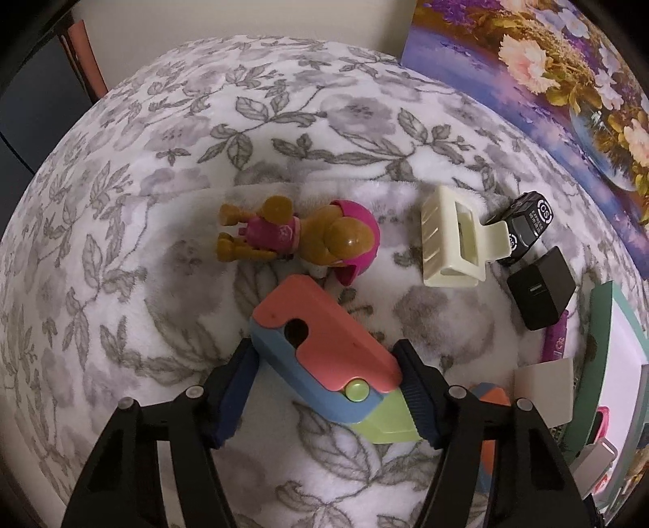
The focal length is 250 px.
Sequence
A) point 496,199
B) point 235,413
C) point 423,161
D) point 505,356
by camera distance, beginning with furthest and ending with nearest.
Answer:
point 423,161
point 496,199
point 505,356
point 235,413

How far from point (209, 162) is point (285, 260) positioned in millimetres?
106

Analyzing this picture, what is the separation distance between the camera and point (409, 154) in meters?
0.168

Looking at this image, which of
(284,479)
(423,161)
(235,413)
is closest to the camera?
(235,413)

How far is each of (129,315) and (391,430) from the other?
16.3cm

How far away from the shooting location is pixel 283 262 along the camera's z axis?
13.6cm

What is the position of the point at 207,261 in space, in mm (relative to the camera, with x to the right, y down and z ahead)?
(-68, -10, 134)

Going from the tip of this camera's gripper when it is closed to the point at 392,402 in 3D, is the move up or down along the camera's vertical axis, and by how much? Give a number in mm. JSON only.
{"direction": "down", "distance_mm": 20}

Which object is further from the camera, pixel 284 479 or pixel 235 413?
pixel 284 479

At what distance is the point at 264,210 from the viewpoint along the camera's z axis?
89 mm

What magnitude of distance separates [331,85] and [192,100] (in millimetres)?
153

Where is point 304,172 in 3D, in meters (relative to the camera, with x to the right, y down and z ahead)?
(-0.013, -0.072, 0.158)

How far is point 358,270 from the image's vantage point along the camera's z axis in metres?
0.117

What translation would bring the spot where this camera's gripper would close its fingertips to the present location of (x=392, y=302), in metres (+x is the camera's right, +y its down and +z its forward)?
(0.038, -0.022, 0.001)

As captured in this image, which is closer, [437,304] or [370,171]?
[437,304]

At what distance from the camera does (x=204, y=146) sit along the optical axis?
166 millimetres

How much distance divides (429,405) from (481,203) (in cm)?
14.3

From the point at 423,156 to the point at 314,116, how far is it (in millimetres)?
96

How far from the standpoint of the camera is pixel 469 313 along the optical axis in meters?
0.131

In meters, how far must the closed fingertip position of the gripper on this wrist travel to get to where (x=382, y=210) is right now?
0.086

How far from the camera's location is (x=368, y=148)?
168 millimetres

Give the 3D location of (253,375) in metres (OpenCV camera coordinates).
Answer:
(-0.032, 0.044, 0.105)

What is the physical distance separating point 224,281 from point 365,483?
13.7cm

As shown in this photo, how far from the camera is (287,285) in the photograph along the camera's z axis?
0.109 m

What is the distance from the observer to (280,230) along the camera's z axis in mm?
105

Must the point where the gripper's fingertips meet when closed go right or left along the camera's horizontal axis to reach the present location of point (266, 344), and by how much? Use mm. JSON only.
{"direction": "left", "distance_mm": 24}

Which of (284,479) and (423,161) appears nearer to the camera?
(284,479)
